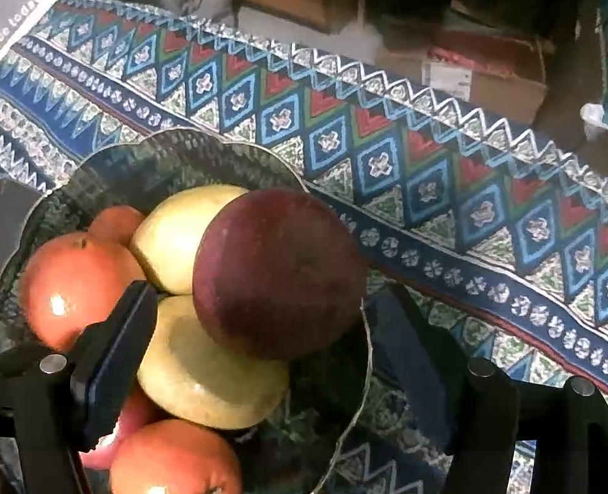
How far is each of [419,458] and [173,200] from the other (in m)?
0.185

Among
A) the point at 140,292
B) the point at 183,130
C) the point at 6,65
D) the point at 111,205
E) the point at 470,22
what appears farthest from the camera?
the point at 470,22

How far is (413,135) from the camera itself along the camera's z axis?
222 millimetres

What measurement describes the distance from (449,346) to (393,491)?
0.129m

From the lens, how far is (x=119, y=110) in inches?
10.70

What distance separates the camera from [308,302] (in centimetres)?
13.3

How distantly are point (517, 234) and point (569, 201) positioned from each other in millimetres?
42

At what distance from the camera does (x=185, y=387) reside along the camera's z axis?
0.160 meters

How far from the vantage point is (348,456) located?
18.2cm

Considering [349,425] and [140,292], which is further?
[349,425]

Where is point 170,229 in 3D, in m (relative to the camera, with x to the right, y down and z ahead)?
(-0.066, -0.008, 0.182)

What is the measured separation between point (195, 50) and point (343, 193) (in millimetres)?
165

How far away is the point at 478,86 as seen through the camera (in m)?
0.473

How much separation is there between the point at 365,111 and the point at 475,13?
0.503 m

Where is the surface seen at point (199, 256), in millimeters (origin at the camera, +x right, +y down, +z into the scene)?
(-39, 4, 140)

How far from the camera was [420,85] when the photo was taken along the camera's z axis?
225 millimetres

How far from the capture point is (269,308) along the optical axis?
13.0 centimetres

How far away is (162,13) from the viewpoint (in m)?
0.277

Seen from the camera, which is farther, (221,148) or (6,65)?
(6,65)

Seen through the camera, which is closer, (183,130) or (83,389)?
(83,389)

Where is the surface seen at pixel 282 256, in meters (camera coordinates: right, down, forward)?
(-0.007, 0.003, 0.130)

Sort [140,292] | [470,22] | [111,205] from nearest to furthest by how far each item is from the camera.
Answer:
[140,292]
[111,205]
[470,22]

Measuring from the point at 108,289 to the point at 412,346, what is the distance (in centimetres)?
13.1
